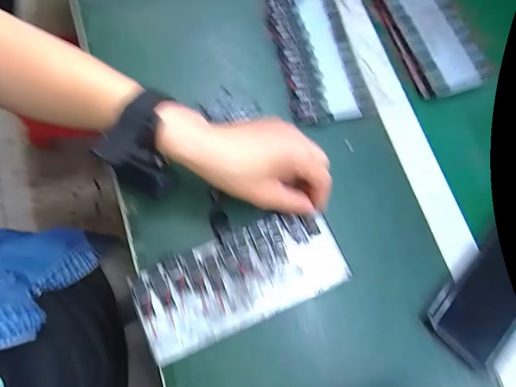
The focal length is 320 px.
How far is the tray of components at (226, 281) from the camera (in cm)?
30.7
